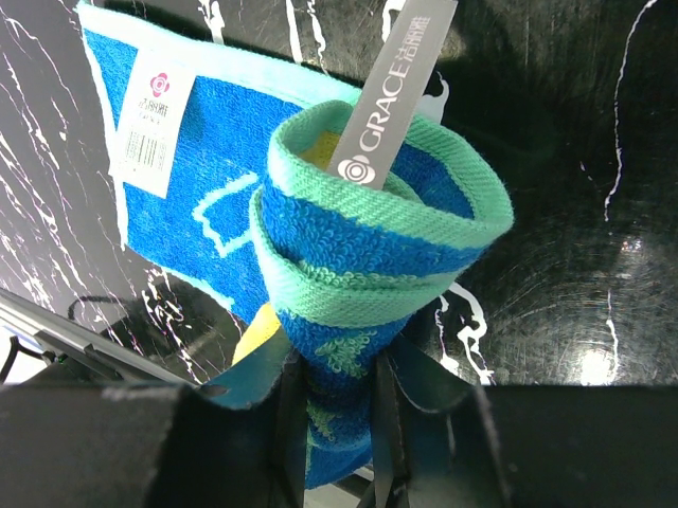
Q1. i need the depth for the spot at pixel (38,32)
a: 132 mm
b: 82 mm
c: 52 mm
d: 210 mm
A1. d

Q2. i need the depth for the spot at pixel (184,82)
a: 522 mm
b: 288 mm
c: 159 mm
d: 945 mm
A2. c

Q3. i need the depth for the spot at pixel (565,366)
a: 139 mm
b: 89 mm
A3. a

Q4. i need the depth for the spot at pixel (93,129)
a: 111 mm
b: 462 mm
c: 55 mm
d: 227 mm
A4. d

